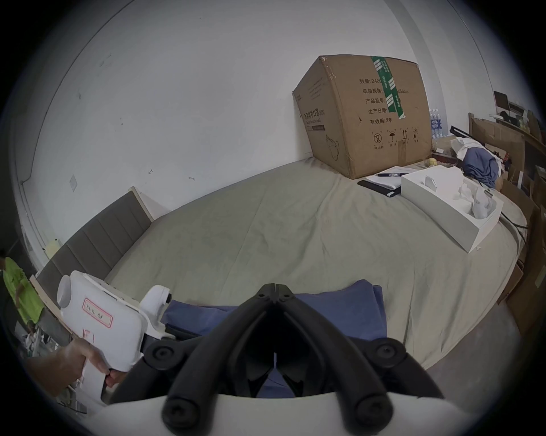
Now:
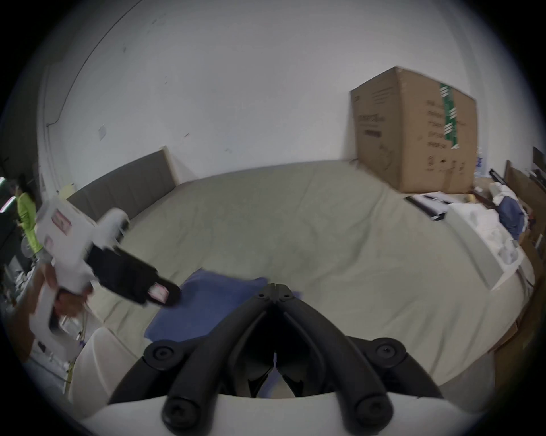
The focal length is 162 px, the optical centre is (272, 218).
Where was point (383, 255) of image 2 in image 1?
[331, 248]
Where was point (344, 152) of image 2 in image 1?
[300, 153]
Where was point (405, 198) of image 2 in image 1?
[358, 183]
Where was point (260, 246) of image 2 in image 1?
[219, 265]
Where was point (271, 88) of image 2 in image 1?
[216, 110]
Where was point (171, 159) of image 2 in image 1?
[140, 198]
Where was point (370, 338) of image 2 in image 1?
hidden
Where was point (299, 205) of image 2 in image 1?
[253, 217]
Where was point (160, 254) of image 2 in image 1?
[142, 290]
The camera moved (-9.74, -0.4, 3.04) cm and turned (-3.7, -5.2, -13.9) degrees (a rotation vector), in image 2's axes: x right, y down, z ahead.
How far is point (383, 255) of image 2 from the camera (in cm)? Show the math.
Same point in image 1: (331, 248)
Lens distortion: too large to triangulate
Depth by eye ≈ 28.8 cm
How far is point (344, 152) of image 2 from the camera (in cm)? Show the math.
Same point in image 1: (300, 153)
Lens distortion: too large to triangulate
Depth by eye ≈ 101.2 cm
